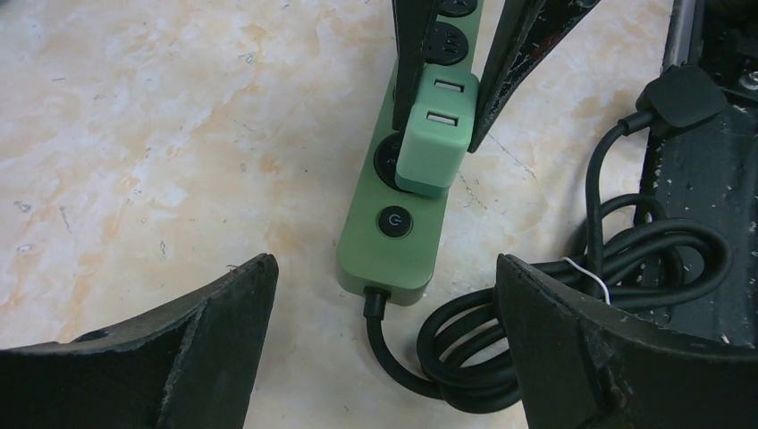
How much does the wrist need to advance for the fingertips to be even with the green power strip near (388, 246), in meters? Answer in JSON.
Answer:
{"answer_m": 0.022}
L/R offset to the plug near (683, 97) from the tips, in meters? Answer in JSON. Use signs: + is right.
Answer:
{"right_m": 0.176}
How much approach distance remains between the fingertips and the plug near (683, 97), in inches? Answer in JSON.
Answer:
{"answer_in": 4.6}
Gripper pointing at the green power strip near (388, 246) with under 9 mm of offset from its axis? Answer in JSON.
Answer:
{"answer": false}
